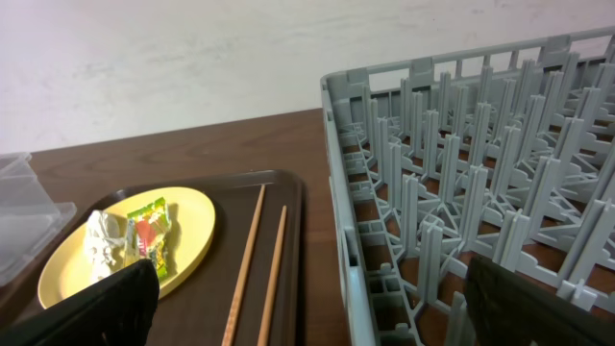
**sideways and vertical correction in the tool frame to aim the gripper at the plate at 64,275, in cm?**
Left 25.9 centimeters, then down 16.8 centimeters.

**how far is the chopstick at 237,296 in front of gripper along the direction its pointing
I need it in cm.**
Approx. 13.5 centimeters.

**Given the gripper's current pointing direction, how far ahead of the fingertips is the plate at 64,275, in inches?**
Approx. 7.1 inches.

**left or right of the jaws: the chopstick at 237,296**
Left.

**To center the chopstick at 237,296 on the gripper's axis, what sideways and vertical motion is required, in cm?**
Left 6.1 centimeters, then down 14.7 centimeters.

